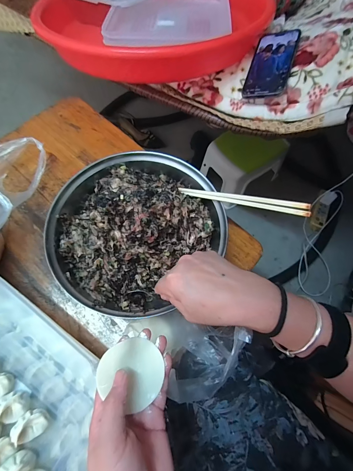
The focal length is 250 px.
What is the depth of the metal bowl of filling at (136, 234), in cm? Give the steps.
Edge pixels: (44, 234), (227, 235)
True size parallel to the image plane ≈ 30.5 cm
Apparent size = √((227 - 44)² + (235 - 234)²) = 183 px
Distance = focal length × true size / apparent size = 250 × 30.5 / 183 = 41.7 cm
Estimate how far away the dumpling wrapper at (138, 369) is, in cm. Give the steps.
Edge pixels: (130, 337), (130, 414)
True size parallel to the image plane ≈ 8.3 cm
Apparent size = 414 - 337 = 77 px
Distance = focal length × true size / apparent size = 250 × 8.3 / 77 = 26.9 cm
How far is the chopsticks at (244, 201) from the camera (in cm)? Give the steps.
Edge pixels: (178, 189), (310, 211)
True size parallel to the image plane ≈ 20.5 cm
Apparent size = √((310 - 178)² + (211 - 189)²) = 134 px
Distance = focal length × true size / apparent size = 250 × 20.5 / 134 = 38.2 cm
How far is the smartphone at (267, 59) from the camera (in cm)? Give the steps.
Edge pixels: (300, 30), (243, 98)
True size parallel to the image plane ≈ 17.2 cm
Apparent size = √((300 - 243)² + (98 - 30)²) = 89 px
Distance = focal length × true size / apparent size = 250 × 17.2 / 89 = 48.3 cm
